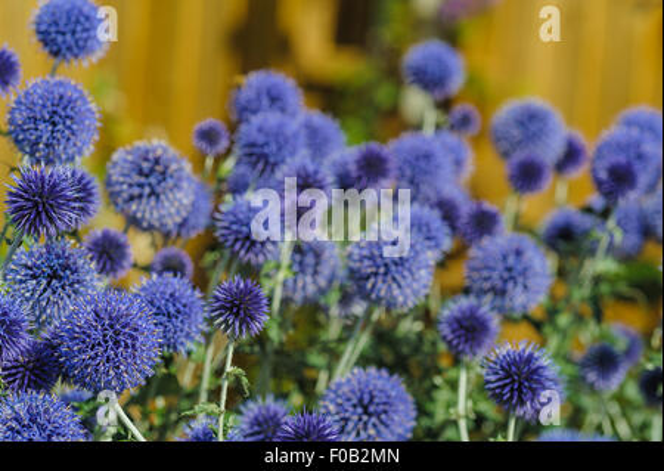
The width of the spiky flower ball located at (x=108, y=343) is 43 mm.
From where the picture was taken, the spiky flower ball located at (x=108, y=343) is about 487 mm away.
